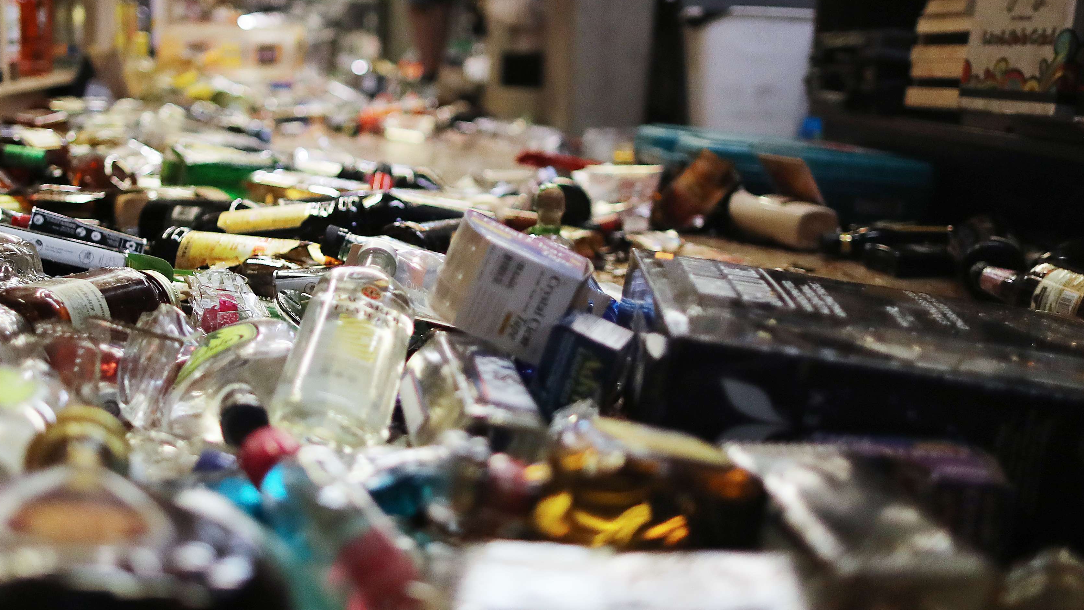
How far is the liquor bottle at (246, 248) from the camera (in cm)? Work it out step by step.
Endpoints: (152, 245), (323, 263)
Physical size ≈ 27.5 cm
Size in pixels = √((323 - 152)² + (263 - 245)²) = 172 px
Focal length ≈ 1100 px
Distance = focal length · physical size / size in pixels = 1100 · 27.5 / 172 = 175.9 cm
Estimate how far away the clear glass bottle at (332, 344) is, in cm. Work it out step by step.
Endpoints: (369, 266), (321, 441)
Physical size ≈ 18.4 cm
Size in pixels = √((369 - 321)² + (441 - 266)²) = 181 px
Distance = focal length · physical size / size in pixels = 1100 · 18.4 / 181 = 111.8 cm
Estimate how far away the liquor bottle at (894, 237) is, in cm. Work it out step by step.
Endpoints: (821, 242), (951, 233)
Physical size ≈ 28.3 cm
Size in pixels = √((951 - 821)² + (242 - 233)²) = 130 px
Distance = focal length · physical size / size in pixels = 1100 · 28.3 / 130 = 239.5 cm
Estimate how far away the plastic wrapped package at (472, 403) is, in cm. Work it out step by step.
Endpoints: (400, 404), (537, 405)
Physical size ≈ 13.3 cm
Size in pixels = √((537 - 400)² + (405 - 404)²) = 137 px
Distance = focal length · physical size / size in pixels = 1100 · 13.3 / 137 = 106.8 cm
